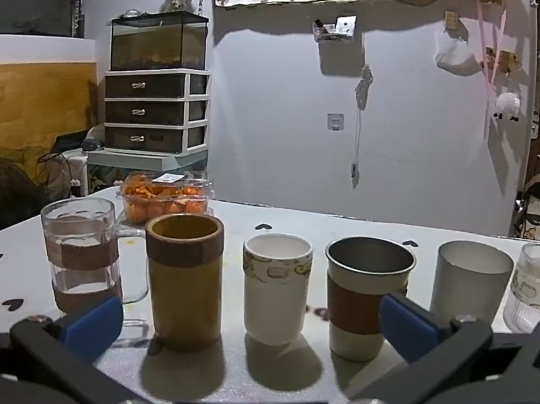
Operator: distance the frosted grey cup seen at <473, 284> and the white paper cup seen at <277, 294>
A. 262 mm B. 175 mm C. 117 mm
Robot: B
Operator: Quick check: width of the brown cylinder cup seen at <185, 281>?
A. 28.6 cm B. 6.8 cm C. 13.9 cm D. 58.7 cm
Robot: B
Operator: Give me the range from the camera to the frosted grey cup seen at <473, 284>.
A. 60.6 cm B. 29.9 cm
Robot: B
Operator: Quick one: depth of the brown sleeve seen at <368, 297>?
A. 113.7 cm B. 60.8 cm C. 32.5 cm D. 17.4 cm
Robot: C
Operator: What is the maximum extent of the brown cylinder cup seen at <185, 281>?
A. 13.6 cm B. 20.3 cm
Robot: A
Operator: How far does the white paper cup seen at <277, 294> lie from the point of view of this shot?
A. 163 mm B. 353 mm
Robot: B
